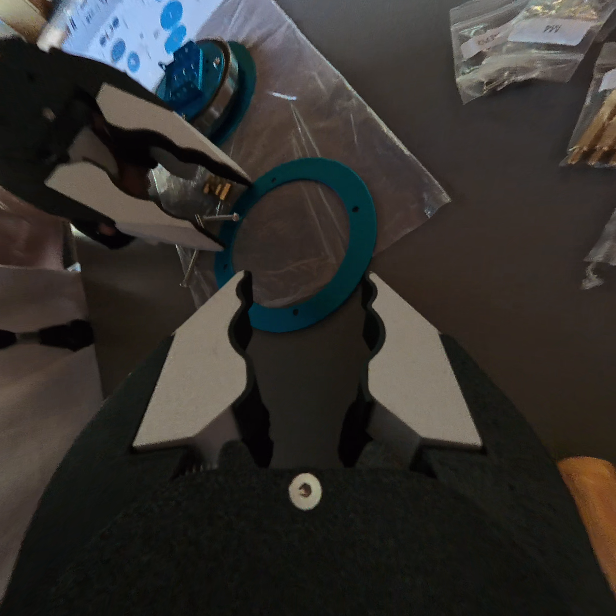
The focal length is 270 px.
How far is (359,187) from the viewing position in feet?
0.539

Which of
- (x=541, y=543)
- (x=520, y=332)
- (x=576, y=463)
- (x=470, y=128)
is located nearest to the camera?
(x=541, y=543)

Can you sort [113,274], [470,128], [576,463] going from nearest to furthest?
[576,463] → [470,128] → [113,274]

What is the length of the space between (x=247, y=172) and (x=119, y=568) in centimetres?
22.1

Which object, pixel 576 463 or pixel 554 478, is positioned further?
pixel 576 463

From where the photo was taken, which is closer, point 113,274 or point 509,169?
point 509,169

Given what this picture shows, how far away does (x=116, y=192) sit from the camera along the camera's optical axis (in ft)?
0.547

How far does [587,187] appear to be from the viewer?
4.58 inches

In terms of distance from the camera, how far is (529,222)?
0.405 feet

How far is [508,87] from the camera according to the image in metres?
0.137

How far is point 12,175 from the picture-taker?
0.505 ft

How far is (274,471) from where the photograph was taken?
53 mm

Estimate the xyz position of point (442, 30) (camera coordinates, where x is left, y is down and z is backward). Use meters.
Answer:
(-0.080, -0.165, -0.158)

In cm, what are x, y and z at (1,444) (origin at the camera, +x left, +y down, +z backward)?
(18.9, 8.4, -17.4)

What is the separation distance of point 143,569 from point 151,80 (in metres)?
0.418

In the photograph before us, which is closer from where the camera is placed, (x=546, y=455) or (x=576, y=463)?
(x=546, y=455)

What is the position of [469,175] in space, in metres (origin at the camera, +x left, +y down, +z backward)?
(-0.083, -0.068, -0.139)

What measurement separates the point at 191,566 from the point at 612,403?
0.144 metres

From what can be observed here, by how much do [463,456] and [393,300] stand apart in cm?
6.0

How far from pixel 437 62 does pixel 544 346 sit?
0.167 meters

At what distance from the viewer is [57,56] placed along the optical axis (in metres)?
0.162

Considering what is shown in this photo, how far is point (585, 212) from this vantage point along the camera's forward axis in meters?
0.115

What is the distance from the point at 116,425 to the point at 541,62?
0.214 m
